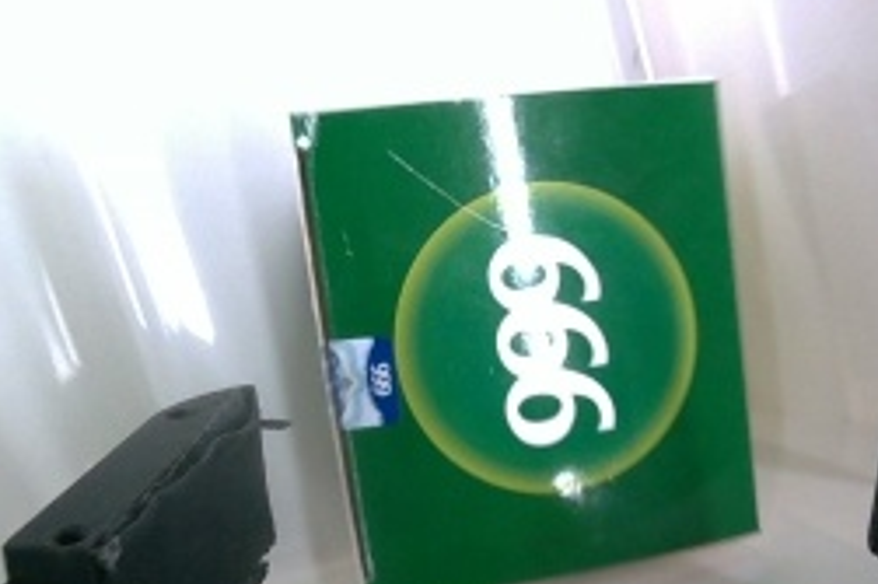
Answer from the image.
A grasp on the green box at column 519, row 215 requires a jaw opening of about 0.07 metres.
